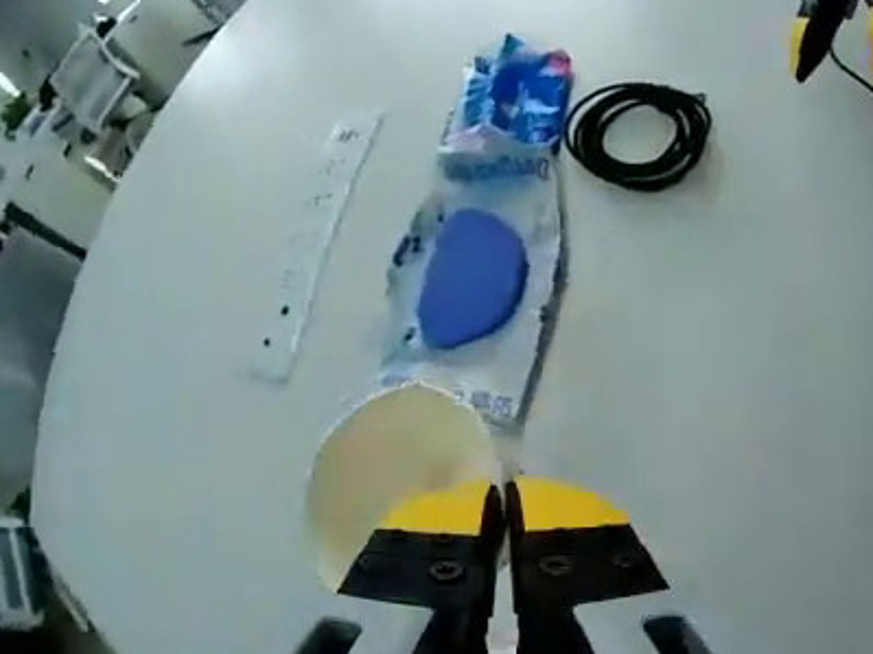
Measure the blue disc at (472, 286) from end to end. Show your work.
Physical size ≈ 10.5 cm
Opposite edges: (453, 348), (495, 214)
Apparent size = √((495 − 453)² + (348 − 214)²) = 140 px
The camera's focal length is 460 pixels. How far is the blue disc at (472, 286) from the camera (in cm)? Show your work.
Depth = focal length × physical size ÷ apparent size = 460 × 10.5 ÷ 140 = 34.5 cm
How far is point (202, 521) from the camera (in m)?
0.314
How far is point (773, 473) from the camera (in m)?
0.230
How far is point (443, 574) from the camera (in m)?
0.074
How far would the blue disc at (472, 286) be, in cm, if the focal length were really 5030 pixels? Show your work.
Depth = focal length × physical size ÷ apparent size = 5030 × 10.5 ÷ 140 = 377.2 cm
